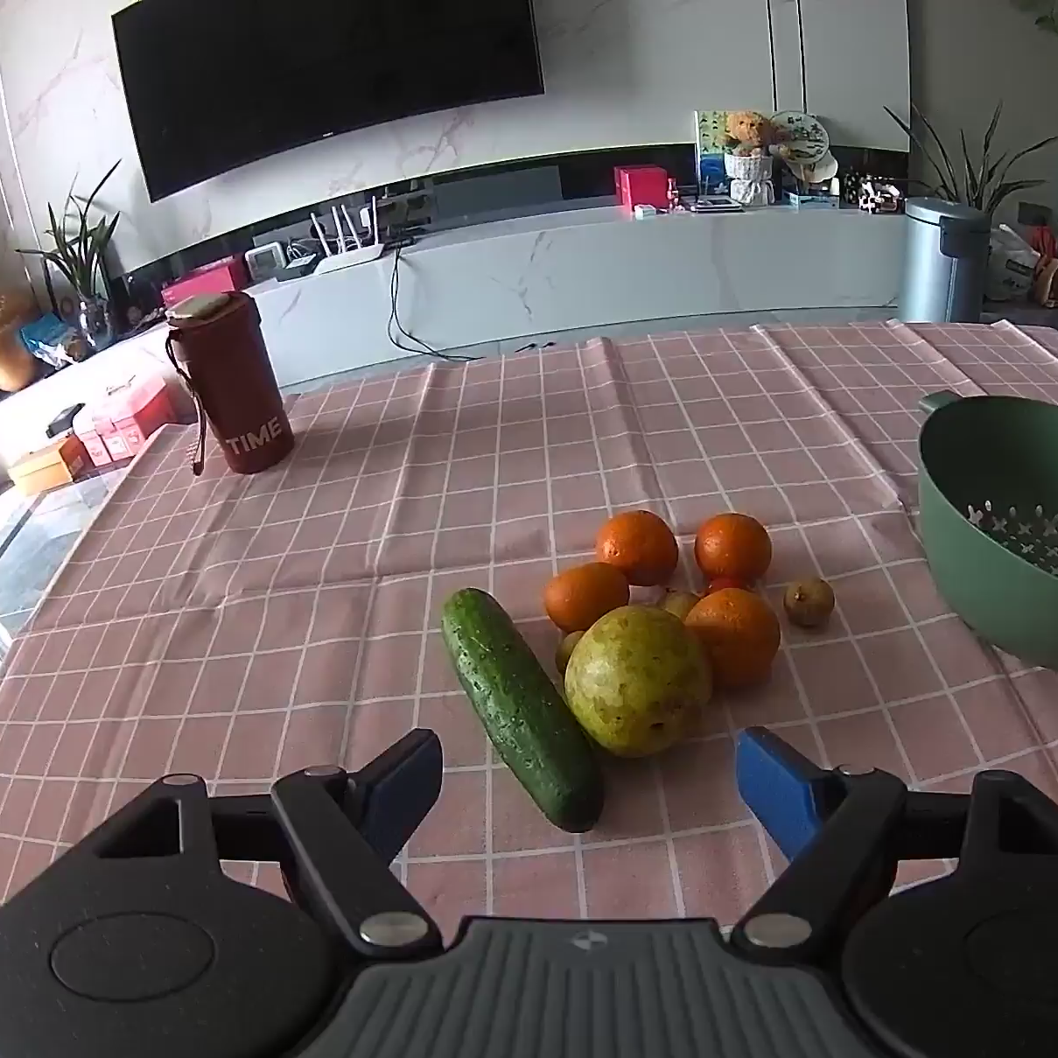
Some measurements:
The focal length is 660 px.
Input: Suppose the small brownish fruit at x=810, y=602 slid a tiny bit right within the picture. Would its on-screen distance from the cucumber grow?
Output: yes
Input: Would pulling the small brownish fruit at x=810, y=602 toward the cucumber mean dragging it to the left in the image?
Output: yes
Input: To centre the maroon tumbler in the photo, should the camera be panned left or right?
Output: left
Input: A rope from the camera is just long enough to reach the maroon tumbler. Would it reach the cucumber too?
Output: yes
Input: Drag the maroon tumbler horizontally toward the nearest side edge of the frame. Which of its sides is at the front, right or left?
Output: left
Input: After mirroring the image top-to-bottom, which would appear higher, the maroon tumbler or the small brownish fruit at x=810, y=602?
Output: the small brownish fruit
